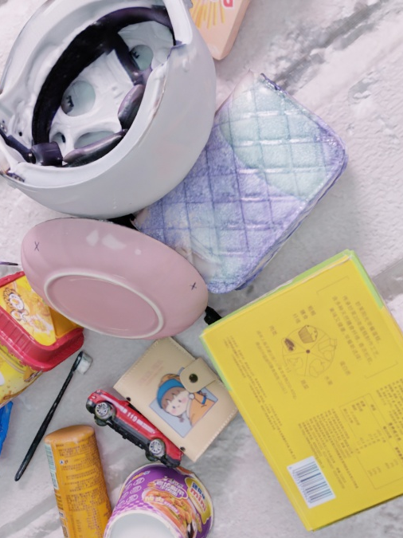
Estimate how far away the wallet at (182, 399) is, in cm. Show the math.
Edges: (137, 359), (218, 435)
True size ≈ 11.7 cm
Size in the image = √((218 − 137)² + (435 − 359)²) = 111 px
Focal length ≈ 730 px
Depth = focal length × true size ÷ size in the image = 730 × 11.7 ÷ 111 = 76.9 cm
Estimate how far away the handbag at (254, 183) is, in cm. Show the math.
Edges: (306, 108), (184, 256)
True size ≈ 18.8 cm
Size in the image = √((306 − 184)² + (256 − 108)²) = 192 px
Depth = focal length × true size ÷ size in the image = 730 × 18.8 ÷ 192 = 71.5 cm
